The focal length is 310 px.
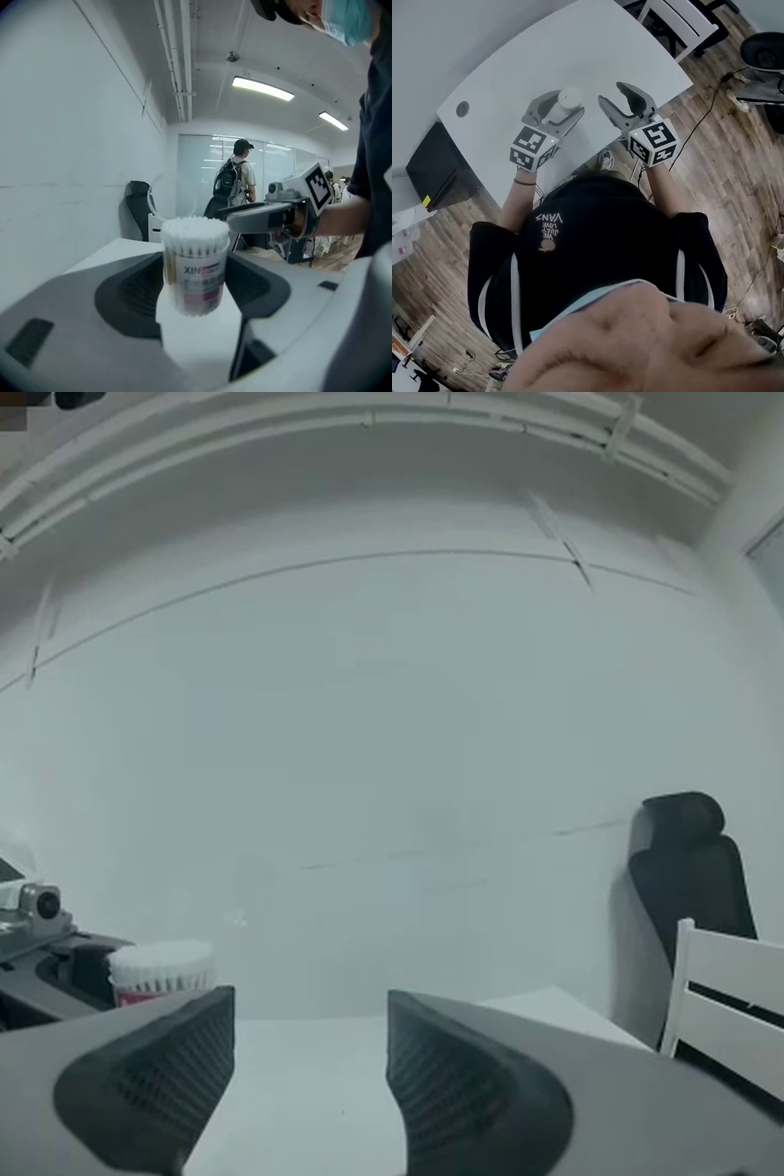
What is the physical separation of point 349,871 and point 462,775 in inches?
16.30

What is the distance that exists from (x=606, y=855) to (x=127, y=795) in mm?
1523

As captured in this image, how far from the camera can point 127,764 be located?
2.619ft

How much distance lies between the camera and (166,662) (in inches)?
35.27

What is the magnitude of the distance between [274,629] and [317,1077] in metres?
1.172

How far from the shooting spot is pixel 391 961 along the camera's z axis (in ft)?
2.497

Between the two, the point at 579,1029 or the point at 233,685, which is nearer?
the point at 579,1029

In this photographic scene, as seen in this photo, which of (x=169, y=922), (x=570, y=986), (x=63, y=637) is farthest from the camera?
(x=63, y=637)

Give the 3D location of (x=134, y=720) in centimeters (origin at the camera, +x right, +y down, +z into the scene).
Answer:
(-85.0, -24.9, 83.5)

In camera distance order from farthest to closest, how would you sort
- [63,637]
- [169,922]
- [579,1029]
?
[63,637], [169,922], [579,1029]

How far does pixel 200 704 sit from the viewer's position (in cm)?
87.0

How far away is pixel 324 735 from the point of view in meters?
0.884

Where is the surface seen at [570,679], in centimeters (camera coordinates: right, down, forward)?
(61.1, -36.0, 103.0)

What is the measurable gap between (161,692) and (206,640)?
0.240 m

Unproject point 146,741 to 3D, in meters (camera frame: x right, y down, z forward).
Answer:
(-0.781, -0.167, 0.823)

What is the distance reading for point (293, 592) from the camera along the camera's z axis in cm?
100.2

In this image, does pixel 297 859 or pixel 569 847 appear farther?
pixel 569 847

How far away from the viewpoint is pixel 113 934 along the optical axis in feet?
2.178

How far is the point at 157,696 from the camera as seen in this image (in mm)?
863

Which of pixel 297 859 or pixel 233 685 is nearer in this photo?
pixel 297 859

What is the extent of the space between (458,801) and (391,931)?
0.400 meters

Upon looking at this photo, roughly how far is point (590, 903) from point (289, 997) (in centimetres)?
92.5

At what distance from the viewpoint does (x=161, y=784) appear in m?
0.796
